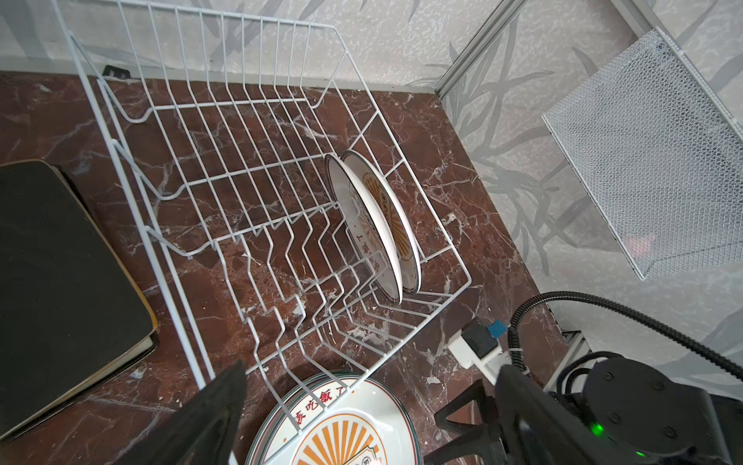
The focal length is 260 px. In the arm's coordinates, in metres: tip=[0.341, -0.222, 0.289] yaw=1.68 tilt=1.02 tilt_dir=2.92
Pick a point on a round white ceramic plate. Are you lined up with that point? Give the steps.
Round white ceramic plate: pixel (362, 167)
Going straight down, the gripper lands at: (257, 378)
Error right in the image ≈ 0.049 m
Error up in the image ≈ 0.186 m
Image right, in the arm's axes = (cos(yaw), sin(yaw)) = (cos(1.68), sin(1.68)) = (-0.109, 0.994)
Image up, in the arm's axes = (-sin(yaw), cos(yaw)) = (-0.994, -0.109)
Move = error right × image right + error up × image up = 0.049 × (-0.109, 0.994) + 0.186 × (-0.994, -0.109) = (-0.190, 0.028) m
New position = tip + move = (0.341, -0.222) + (-0.190, 0.028) = (0.151, -0.194) m
Length of the move = √((-0.190)² + 0.028²) = 0.192 m
Lined up (within 0.02 m)? 0.192 ≥ 0.02, so no
